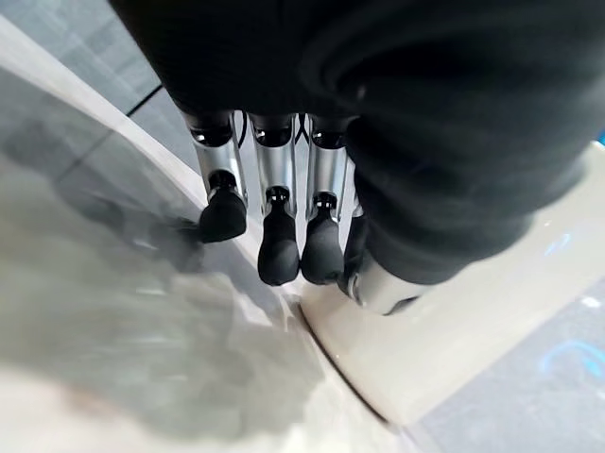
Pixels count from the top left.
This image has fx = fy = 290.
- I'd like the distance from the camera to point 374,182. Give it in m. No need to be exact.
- 0.07 m
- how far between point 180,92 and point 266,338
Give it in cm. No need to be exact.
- 10 cm
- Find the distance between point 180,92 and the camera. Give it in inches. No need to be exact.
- 3 in
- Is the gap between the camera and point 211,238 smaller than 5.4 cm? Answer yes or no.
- No
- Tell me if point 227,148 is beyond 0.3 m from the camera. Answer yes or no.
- No
